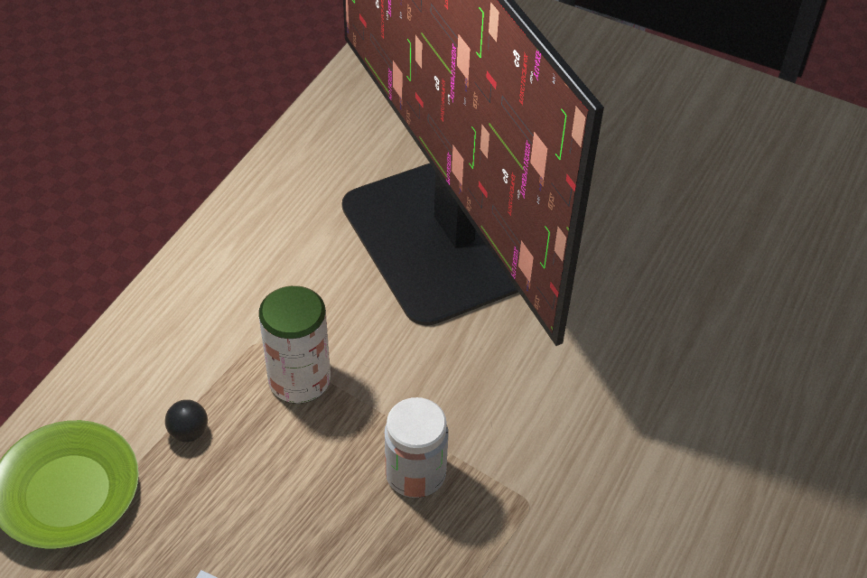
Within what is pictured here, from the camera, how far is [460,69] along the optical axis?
120.3cm

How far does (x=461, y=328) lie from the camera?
1367 millimetres

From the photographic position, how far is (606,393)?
4.321 ft

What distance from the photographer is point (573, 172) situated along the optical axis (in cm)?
105.0

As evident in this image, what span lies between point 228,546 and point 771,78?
94.1cm

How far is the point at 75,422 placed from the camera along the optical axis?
49.41 inches

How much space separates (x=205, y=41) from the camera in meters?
2.890

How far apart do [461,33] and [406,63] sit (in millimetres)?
174

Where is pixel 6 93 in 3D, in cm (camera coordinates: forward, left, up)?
(276.4, 94.9, 43.5)

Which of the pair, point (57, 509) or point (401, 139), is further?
point (401, 139)

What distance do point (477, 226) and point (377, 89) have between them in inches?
14.69

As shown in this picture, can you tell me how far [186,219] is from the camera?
8.339 feet

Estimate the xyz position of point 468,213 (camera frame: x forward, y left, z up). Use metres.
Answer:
(1.320, -0.037, 0.080)

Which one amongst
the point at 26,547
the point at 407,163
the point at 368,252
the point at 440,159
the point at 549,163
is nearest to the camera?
the point at 549,163

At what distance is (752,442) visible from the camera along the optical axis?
1282 millimetres

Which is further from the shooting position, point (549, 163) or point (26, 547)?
point (26, 547)

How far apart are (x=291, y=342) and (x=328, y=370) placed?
3.60 inches

